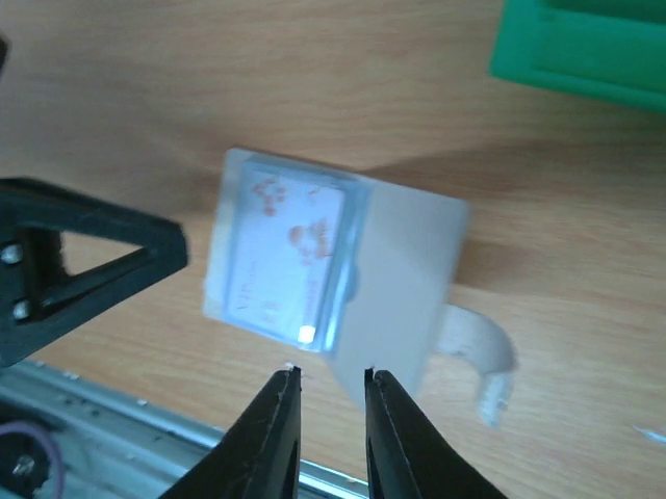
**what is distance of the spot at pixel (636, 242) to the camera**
0.177 m

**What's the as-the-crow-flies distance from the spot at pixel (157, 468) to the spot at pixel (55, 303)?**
0.185 m

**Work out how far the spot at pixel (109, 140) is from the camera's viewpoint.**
0.271 m

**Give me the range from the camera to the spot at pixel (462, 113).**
0.195 m

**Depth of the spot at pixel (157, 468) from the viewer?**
0.290 m

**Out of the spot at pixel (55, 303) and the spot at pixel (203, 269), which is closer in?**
The spot at pixel (55, 303)

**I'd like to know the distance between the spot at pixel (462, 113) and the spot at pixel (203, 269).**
0.174 m

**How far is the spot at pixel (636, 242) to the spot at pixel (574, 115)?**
0.062 m

